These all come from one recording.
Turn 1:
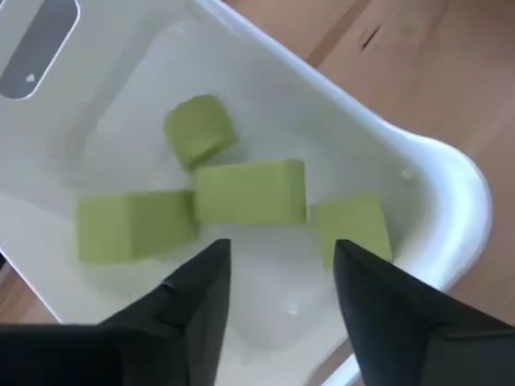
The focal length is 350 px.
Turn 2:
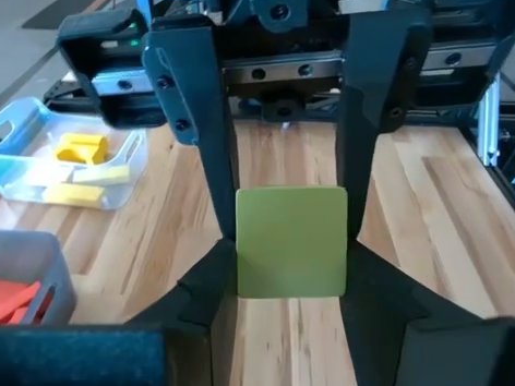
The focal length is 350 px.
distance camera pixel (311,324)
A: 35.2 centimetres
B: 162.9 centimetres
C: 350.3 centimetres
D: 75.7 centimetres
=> A: 35.2 centimetres
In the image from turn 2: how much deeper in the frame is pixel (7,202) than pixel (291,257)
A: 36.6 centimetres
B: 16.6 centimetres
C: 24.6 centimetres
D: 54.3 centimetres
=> A: 36.6 centimetres
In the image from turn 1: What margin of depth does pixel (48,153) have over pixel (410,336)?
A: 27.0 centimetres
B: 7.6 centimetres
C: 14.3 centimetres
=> C: 14.3 centimetres
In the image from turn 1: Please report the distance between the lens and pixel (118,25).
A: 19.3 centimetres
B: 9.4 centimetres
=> A: 19.3 centimetres
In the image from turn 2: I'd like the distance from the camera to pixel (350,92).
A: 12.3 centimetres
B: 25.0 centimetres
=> A: 12.3 centimetres
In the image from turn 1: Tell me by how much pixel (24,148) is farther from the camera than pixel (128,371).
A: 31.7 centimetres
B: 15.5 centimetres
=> B: 15.5 centimetres
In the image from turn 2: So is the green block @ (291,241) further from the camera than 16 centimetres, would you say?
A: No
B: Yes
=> A: No
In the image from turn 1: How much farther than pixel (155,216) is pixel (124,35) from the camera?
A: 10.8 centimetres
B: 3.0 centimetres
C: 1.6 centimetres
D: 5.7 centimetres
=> B: 3.0 centimetres
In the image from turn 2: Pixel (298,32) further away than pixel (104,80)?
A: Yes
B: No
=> B: No
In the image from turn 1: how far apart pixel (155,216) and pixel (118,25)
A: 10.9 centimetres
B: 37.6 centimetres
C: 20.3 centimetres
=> A: 10.9 centimetres
